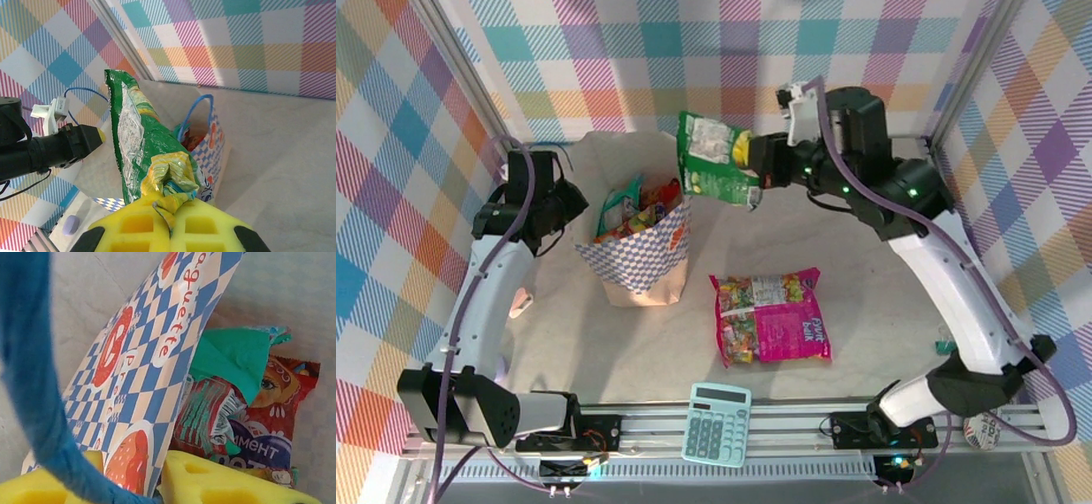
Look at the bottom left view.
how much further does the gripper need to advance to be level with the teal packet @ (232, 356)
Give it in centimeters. 14.3 centimeters
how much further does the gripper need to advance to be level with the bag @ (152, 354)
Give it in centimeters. 4.3 centimeters
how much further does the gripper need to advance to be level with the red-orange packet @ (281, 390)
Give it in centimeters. 15.8 centimeters
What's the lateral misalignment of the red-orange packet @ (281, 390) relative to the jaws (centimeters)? right 11.8 centimeters
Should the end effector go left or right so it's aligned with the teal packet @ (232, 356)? right
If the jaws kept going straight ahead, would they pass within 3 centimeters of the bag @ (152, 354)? yes
